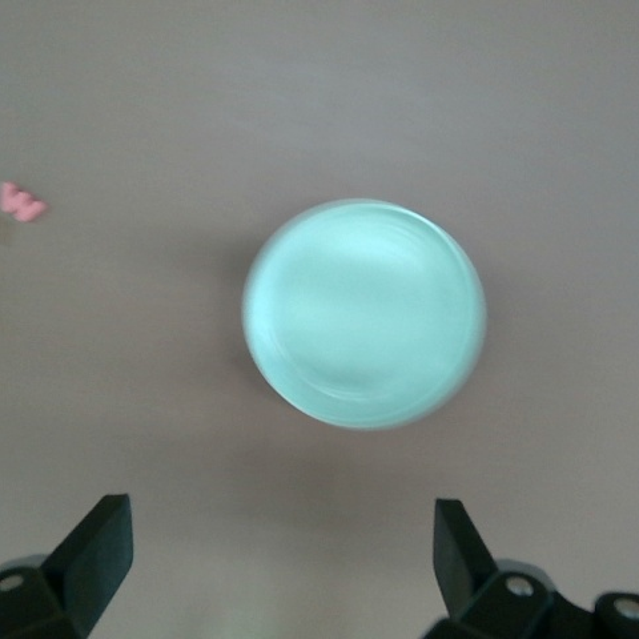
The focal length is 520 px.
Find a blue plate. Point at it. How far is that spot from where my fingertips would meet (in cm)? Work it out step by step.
Where the fingertips would meet: at (287, 509), depth ≈ 16.4 cm
Blue plate: at (364, 318), depth ≈ 46.2 cm
Ahead = object depth - fingertip depth = 46.2 - 16.4 = 29.8 cm
Right of the fingertips ≈ 4.9 cm
Down from the fingertips ≈ -6.2 cm
Straight-line distance = sqrt(ahead^2 + right^2 + down^2) = sqrt(29.8^2 + 4.9^2 + (-6.2)^2) = 30.8 cm
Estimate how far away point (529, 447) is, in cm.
49.5
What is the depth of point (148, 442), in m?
0.51
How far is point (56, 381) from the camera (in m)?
0.49
